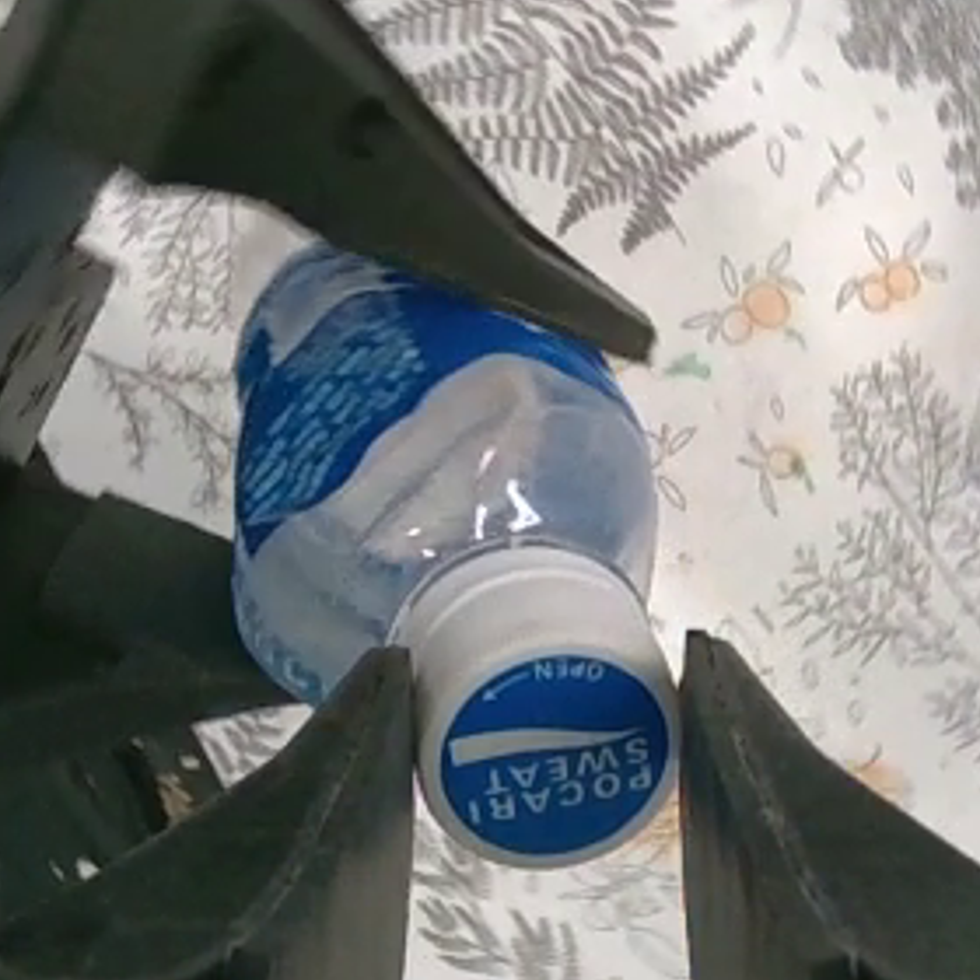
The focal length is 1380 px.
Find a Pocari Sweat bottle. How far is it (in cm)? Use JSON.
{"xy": [446, 498], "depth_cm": 17.4}
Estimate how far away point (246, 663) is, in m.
0.203
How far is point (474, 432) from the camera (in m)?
0.177
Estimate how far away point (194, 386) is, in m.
0.390
